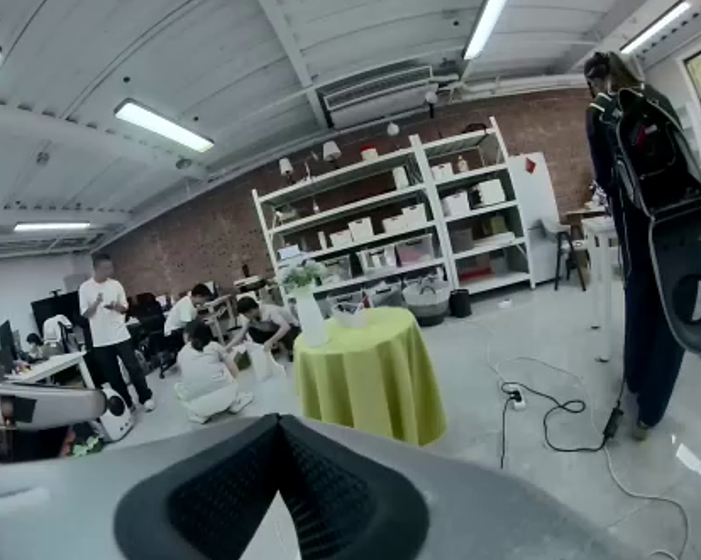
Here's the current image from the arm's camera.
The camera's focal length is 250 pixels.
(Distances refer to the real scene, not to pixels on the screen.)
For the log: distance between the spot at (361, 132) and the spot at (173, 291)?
It's about 3.999 metres.

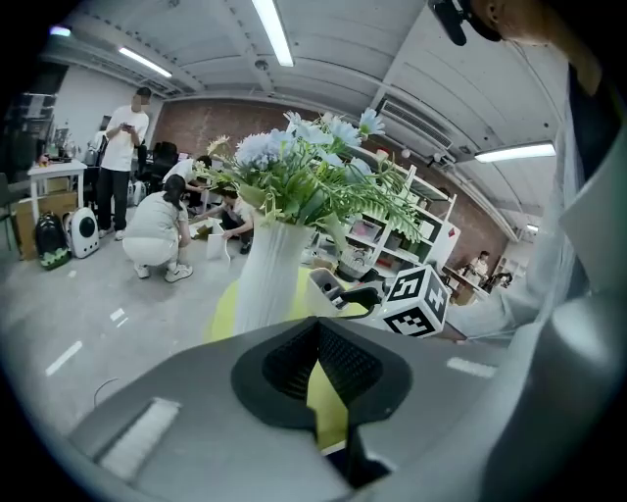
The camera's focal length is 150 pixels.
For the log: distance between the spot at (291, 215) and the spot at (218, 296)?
It's about 1.211 metres.

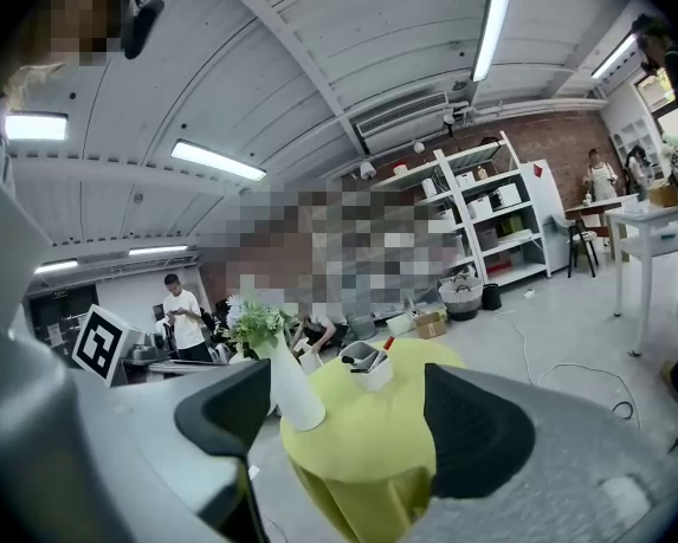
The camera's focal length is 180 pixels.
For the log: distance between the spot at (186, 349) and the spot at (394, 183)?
It's about 3.254 metres.

